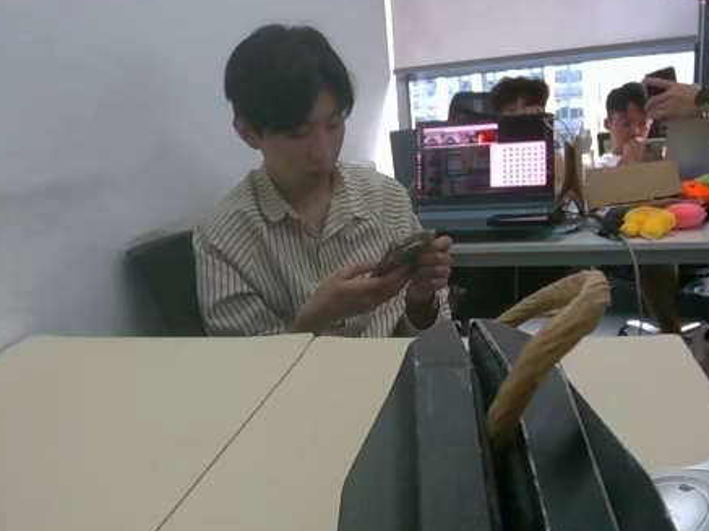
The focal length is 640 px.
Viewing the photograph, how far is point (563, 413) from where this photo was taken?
67mm

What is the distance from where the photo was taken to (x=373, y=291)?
93.3 cm

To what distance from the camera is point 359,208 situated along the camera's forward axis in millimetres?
1100

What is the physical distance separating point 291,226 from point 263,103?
197 millimetres

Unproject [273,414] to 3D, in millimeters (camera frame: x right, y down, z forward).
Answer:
(-79, 147, 629)

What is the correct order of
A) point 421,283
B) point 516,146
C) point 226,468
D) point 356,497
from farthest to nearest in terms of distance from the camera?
point 516,146 > point 421,283 > point 226,468 > point 356,497

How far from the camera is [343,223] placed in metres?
1.080

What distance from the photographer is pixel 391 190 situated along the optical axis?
3.842 ft

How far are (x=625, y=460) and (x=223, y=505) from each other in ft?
1.548

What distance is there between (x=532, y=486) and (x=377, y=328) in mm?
976

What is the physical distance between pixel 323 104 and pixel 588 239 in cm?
56.7

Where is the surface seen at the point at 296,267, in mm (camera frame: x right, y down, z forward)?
(-93, 4, 1042)

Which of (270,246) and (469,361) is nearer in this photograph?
(469,361)

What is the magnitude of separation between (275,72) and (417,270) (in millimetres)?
358

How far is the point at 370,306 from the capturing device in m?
0.945

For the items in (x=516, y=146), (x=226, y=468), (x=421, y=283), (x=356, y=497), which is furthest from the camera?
(x=516, y=146)

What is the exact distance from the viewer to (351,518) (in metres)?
0.064

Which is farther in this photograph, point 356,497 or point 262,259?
point 262,259

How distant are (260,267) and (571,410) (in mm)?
973

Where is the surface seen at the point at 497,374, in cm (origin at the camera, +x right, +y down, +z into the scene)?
(1.7, 1.3, 7.5)

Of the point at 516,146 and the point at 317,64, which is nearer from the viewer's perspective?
the point at 317,64

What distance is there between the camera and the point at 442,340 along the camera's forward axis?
0.086 m

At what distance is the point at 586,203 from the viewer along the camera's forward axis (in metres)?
1.301
